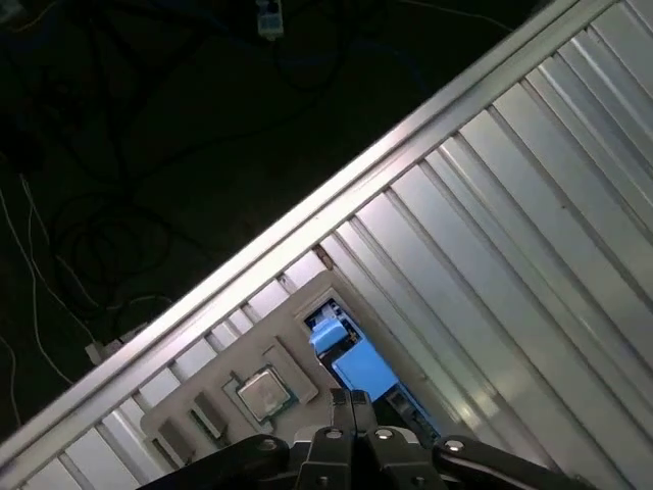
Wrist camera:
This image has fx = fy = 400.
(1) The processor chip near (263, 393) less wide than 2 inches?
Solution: Yep
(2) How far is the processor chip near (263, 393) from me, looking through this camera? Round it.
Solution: 0.33 meters
